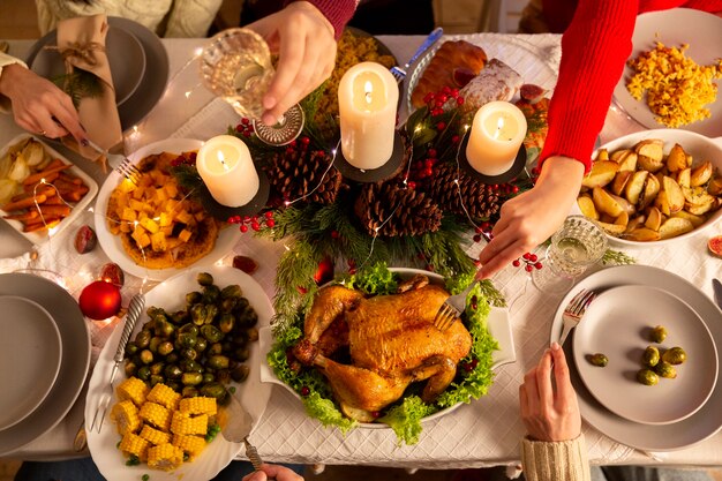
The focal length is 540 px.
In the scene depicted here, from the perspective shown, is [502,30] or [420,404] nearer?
[420,404]

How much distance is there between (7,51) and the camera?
147 centimetres

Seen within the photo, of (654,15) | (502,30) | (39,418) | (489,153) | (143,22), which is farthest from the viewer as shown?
(502,30)

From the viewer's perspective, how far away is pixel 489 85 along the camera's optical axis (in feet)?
4.13

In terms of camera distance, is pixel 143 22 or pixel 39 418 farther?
pixel 143 22

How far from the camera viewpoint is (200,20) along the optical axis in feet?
5.80

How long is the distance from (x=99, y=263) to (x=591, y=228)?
45.2 inches

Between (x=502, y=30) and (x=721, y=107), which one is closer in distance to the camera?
(x=721, y=107)

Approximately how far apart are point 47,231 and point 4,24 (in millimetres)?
2180

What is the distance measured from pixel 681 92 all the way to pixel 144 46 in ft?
4.52

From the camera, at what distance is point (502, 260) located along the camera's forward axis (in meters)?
1.04

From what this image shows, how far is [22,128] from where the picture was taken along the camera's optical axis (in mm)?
1420

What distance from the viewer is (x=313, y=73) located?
3.38 ft

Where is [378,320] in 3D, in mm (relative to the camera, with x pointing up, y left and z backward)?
(-161, -36, -1100)

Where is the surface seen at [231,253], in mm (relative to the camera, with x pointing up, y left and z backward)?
(-31, 315, -1317)

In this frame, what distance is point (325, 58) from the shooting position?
106 cm

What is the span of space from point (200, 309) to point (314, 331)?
273 mm

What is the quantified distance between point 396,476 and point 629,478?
876mm

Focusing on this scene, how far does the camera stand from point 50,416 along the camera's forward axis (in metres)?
1.16

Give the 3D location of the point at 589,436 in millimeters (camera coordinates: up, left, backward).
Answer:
(-420, -491, -1164)

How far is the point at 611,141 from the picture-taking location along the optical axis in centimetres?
131

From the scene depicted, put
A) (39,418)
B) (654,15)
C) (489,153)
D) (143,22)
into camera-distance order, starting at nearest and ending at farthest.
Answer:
(489,153) < (39,418) < (654,15) < (143,22)

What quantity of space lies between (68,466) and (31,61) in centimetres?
105
